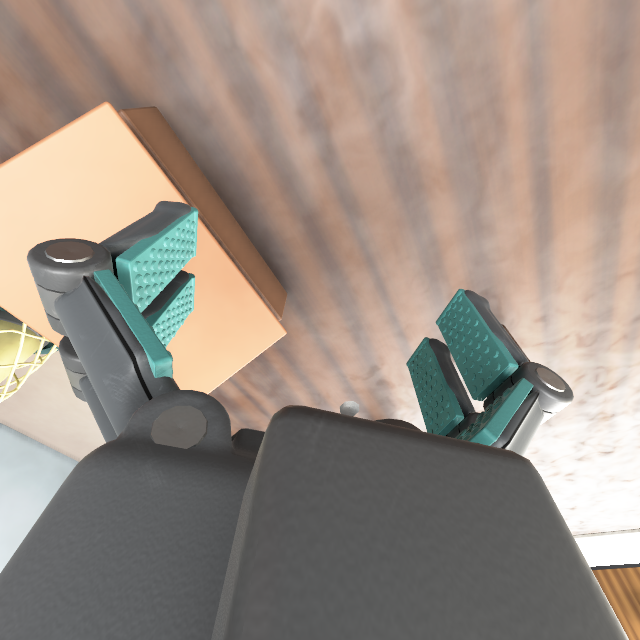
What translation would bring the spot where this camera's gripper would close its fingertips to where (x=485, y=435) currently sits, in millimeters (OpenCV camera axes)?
(39, 37, -67)

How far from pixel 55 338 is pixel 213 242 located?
0.373 ft

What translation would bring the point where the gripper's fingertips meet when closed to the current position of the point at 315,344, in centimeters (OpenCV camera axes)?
(-0.5, 3.9, 21.3)

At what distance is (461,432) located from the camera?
0.107 meters

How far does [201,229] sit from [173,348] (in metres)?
0.088

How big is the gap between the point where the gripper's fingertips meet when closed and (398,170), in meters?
0.156

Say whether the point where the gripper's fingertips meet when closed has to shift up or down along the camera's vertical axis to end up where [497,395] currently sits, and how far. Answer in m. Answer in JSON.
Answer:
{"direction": "down", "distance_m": 0.036}

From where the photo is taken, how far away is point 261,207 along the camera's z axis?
0.252 m

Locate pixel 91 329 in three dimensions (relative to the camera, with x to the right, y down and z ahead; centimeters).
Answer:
(-4.8, 0.2, 6.2)

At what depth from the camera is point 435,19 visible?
0.179 metres

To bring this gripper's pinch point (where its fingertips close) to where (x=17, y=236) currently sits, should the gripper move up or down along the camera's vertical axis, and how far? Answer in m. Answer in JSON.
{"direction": "up", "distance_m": 0.035}

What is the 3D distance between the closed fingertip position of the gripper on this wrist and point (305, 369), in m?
0.252

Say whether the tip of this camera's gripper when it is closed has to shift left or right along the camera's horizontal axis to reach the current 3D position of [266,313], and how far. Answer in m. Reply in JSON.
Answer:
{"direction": "left", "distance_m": 0.043}

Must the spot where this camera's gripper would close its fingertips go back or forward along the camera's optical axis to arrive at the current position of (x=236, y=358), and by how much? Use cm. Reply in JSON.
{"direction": "forward", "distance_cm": 10.2}

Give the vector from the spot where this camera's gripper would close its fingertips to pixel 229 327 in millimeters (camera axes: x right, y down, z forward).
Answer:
(-70, 16, 90)

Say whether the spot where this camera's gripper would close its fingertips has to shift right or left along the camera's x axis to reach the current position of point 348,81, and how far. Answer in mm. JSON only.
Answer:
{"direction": "right", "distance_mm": 19}

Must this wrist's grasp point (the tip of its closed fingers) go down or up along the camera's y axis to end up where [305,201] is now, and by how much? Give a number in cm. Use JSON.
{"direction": "up", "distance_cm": 9.0}

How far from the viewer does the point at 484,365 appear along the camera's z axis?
0.104 metres

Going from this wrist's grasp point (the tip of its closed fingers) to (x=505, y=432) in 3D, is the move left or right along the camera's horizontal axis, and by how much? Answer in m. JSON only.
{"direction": "right", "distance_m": 0.044}

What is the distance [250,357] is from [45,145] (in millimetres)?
173
